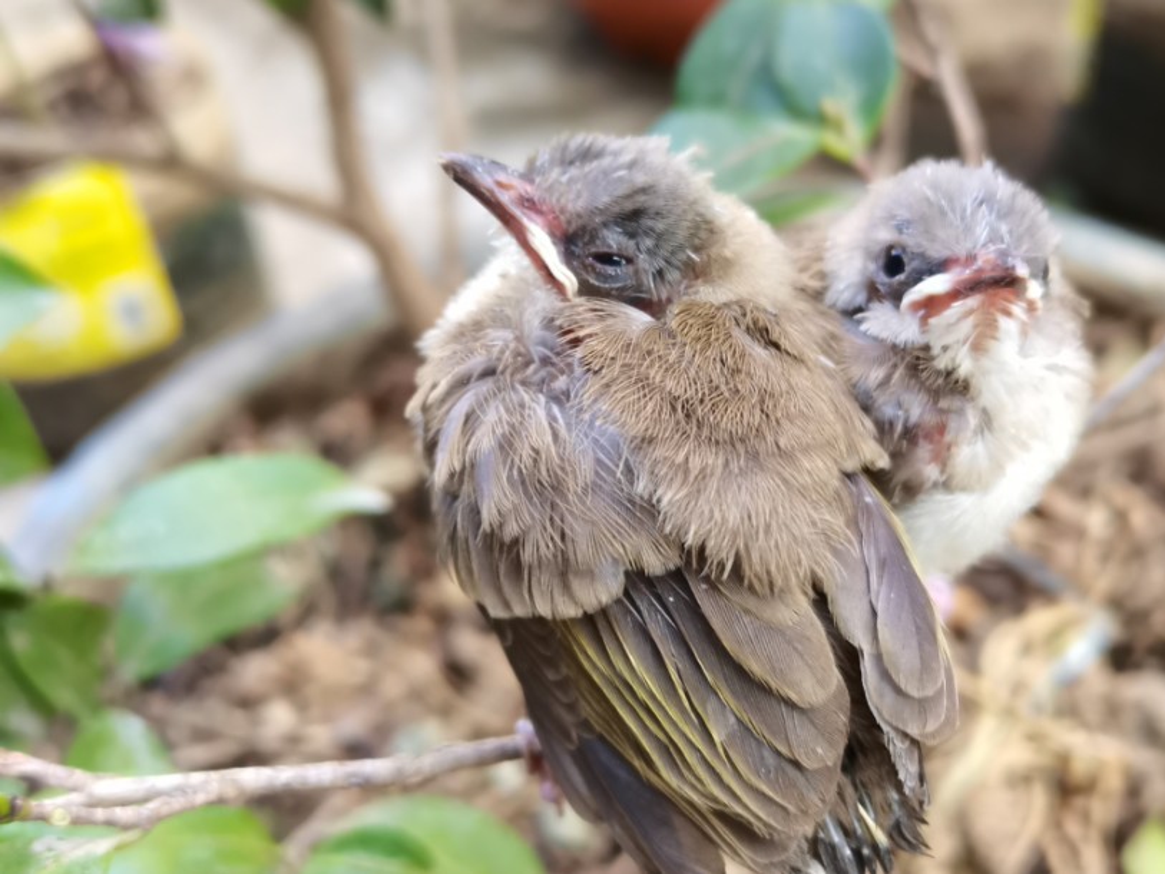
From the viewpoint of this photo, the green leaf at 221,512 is 27.0 centimeters away.
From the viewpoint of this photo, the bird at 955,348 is 22.0 centimeters away.
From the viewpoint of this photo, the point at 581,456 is 20.7 centimeters away.
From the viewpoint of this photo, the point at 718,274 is 23.2 centimeters away.
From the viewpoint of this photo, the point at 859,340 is 22.9 centimeters away.
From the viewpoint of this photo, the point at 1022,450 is 22.9 centimeters away.
